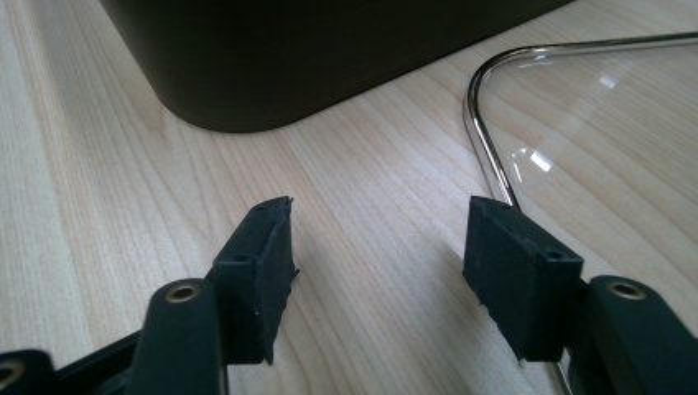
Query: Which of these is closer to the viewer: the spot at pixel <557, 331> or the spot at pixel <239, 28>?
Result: spot at pixel <557, 331>
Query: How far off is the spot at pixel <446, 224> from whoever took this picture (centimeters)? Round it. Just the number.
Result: 12
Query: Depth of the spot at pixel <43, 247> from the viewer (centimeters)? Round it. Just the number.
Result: 11
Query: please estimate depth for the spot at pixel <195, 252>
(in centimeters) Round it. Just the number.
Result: 11
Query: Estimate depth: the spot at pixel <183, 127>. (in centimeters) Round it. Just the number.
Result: 14
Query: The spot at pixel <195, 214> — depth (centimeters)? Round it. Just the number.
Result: 12
